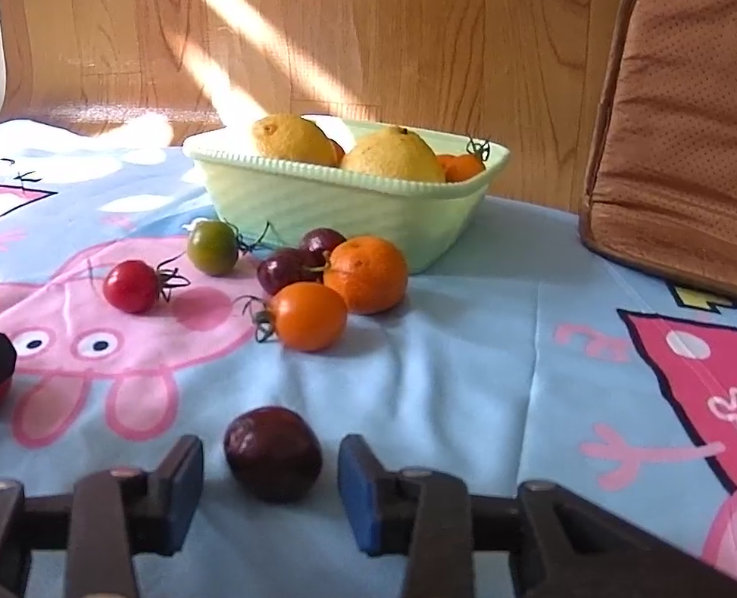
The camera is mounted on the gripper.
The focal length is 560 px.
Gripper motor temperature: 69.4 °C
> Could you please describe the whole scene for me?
Assorted round fruits and small tomatoes are spread over a cloth with cartoon pictures, and a basket behind them holds more. A dark round fruit sits between the gripper's jaws in the foreground. A wood-patterned surface with streaks of sunlight and a brown padded item are in the background.
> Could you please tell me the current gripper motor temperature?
The gripper motor temperature is 69.4 °C.
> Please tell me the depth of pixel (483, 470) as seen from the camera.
7.0 in
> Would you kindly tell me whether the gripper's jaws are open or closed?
They are open.
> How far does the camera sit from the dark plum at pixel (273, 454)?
5.6 in
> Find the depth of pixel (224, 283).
10.8 in
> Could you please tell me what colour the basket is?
The basket is pale green.
